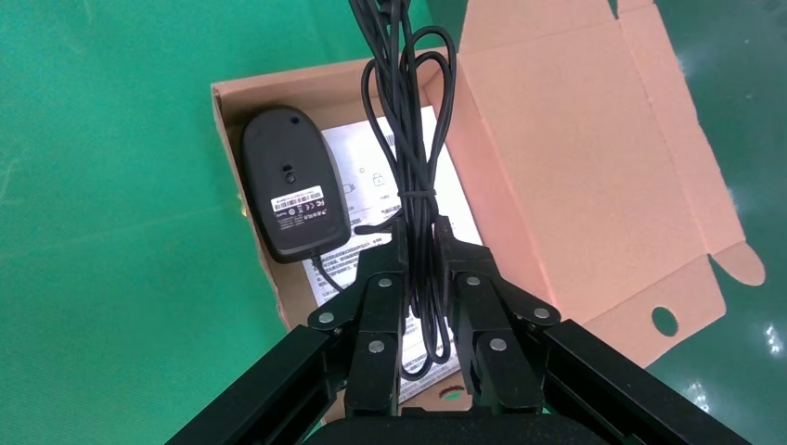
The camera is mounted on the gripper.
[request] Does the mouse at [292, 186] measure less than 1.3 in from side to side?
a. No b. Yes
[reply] a. No
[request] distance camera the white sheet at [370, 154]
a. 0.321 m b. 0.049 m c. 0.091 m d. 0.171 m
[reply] a. 0.321 m
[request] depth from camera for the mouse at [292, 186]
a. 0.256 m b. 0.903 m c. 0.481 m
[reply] a. 0.256 m
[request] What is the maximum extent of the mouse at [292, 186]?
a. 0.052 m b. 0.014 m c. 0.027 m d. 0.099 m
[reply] d. 0.099 m
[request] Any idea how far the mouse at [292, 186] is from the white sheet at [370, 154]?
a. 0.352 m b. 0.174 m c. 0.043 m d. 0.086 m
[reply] d. 0.086 m
